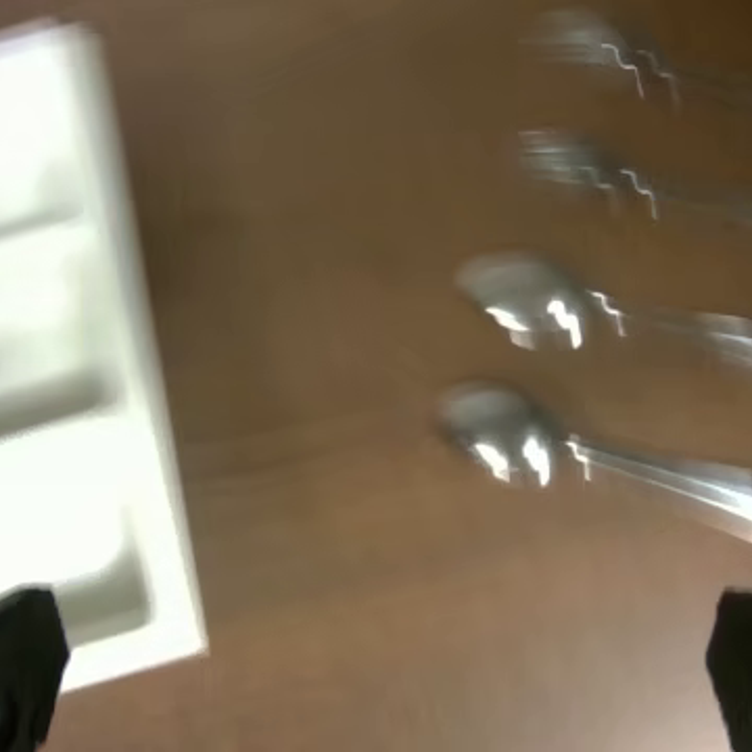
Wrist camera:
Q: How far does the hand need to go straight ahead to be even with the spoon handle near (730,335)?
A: Estimated 28.0 cm.
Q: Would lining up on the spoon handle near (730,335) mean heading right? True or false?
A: True.
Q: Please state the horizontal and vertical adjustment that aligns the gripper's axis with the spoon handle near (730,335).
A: It's 19.4 cm right and 6.5 cm down.
